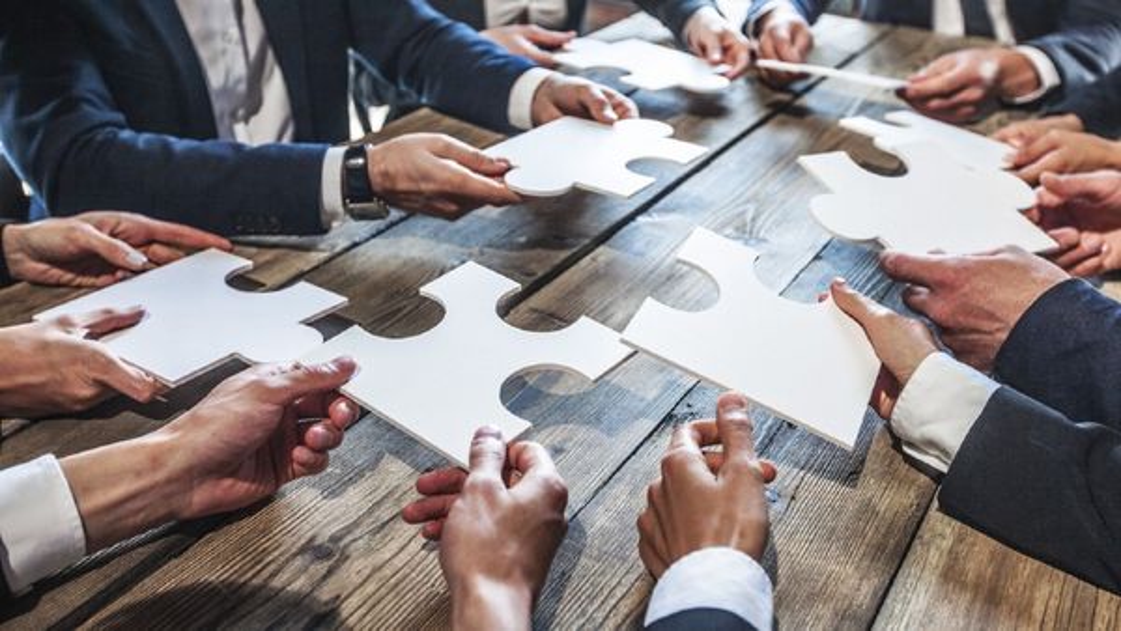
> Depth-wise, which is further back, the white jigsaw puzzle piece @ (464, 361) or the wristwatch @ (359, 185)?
the wristwatch
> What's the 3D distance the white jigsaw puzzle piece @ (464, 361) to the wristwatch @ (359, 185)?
roughly 275mm
